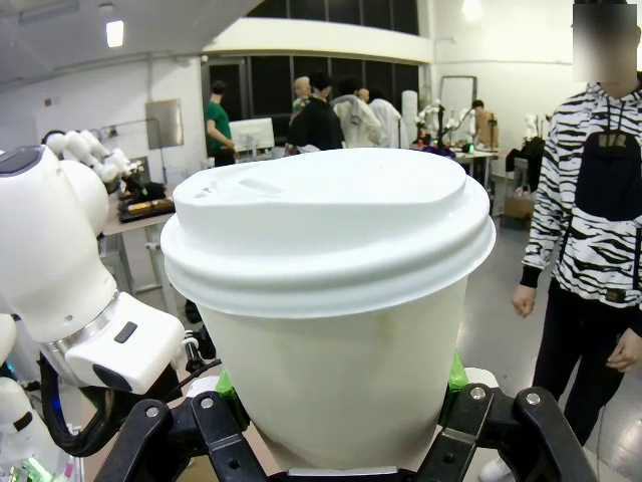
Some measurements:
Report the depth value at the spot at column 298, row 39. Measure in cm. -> 621.6 cm.
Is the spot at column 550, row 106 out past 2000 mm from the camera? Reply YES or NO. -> YES.
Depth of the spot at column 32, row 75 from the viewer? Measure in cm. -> 389.7 cm.
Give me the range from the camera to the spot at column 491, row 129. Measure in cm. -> 526.8 cm.
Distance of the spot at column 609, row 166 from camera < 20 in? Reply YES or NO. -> NO.
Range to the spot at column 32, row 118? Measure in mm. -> 4352 mm.
